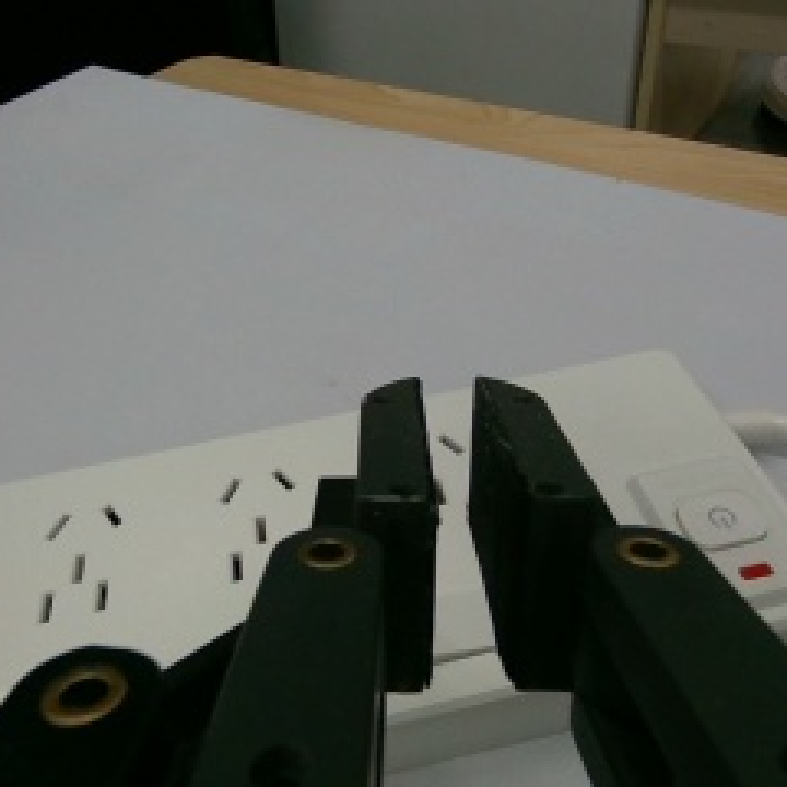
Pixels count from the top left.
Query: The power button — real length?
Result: About 1.8 centimeters.
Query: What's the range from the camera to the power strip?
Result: About 16.9 centimeters.
